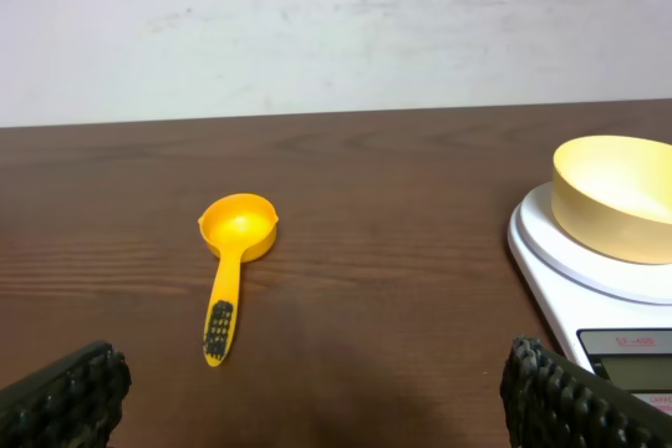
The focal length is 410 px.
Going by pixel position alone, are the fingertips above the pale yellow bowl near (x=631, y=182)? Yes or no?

No.

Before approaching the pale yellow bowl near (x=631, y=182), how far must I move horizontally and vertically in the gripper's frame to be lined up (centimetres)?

The sideways and vertical offset from the gripper's axis to the pale yellow bowl near (x=631, y=182) is 25.1 cm to the right and 3.8 cm down.

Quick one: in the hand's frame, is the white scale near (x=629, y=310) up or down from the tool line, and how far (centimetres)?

The TCP, moving up or down in the tool frame to center on the white scale near (x=629, y=310), needs to go 9.4 cm down.

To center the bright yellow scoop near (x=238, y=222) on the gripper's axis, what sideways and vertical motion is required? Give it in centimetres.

Aligning the claw with the bright yellow scoop near (x=238, y=222) in the gripper's frame takes 7.1 cm to the left and 8.3 cm down.

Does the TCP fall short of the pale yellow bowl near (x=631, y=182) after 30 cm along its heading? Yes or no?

no

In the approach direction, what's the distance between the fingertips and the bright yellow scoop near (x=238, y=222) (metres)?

0.251 m.

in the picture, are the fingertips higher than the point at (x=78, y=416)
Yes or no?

Yes.

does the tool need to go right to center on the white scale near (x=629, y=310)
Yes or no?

yes

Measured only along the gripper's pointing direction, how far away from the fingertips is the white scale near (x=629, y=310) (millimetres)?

Around 142 mm to go.

